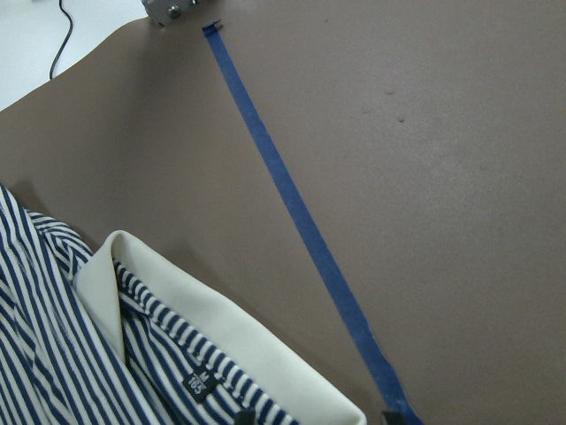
What distance separates pixel column 193, row 52 from the camera?
[A] 31.0 cm [B] 65.8 cm
A
camera to pixel column 239, row 104 distance pls
[A] 27.4 cm [B] 13.5 cm [C] 9.5 cm [D] 19.2 cm
A
Estimate the camera's range to pixel column 327, row 293.
[A] 20.1 cm [B] 11.2 cm
A
How much distance separates the camera from pixel column 292, row 384?
[A] 103.8 cm [B] 17.7 cm [C] 57.6 cm [D] 31.9 cm
B
I want to know how far pixel column 375, row 135 is from the camera.
[A] 14.4 cm [B] 23.0 cm
B
